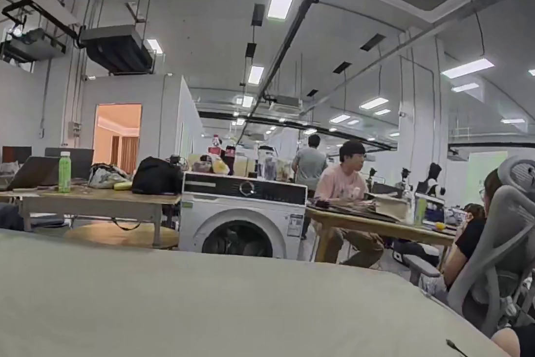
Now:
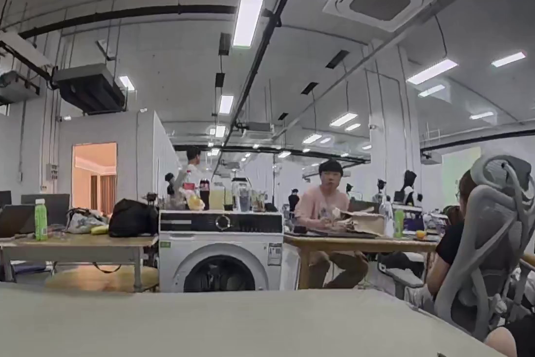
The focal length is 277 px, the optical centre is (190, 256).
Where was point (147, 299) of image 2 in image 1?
[165, 259]
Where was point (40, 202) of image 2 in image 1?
[65, 155]
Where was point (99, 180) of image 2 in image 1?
[121, 141]
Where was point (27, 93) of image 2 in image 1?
[53, 51]
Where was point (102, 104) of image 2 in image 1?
[129, 66]
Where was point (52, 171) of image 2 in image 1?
[74, 130]
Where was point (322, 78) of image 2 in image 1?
[355, 59]
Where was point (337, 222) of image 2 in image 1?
[359, 202]
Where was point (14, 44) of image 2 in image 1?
[42, 2]
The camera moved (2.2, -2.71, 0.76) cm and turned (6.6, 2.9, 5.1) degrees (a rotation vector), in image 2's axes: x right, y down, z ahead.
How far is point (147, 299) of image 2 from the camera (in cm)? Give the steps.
In image 1: (165, 259)
Lens distortion: small
Corrected for the turn = (165, 259) rotated by (-6.6, -2.9, -5.1) degrees = (152, 294)
Parallax in x = 152 - 147 = 5 px, too small to triangulate
Depth by eye ≈ 92.7 cm
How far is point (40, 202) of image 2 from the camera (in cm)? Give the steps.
In image 1: (65, 155)
Lens distortion: too large to triangulate
Depth by eye ≈ 106.4 cm
